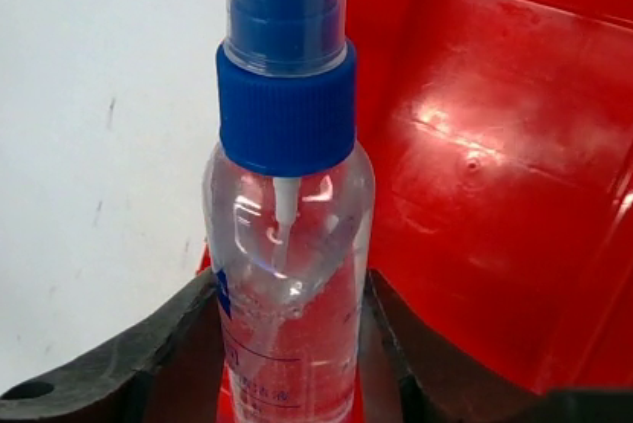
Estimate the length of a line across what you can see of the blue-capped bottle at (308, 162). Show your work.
Physical size ≈ 3.1 cm
Edges: (209, 162), (368, 162)
Size in pixels = 368 - 209 = 159 px
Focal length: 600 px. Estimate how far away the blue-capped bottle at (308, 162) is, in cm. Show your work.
Depth = focal length × physical size / size in pixels = 600 × 3.1 / 159 = 11.7 cm
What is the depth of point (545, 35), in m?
0.216
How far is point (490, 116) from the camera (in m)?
0.229
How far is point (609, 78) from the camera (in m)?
0.208
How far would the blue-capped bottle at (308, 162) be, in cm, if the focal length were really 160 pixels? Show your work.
Depth = focal length × physical size / size in pixels = 160 × 3.1 / 159 = 3.1 cm
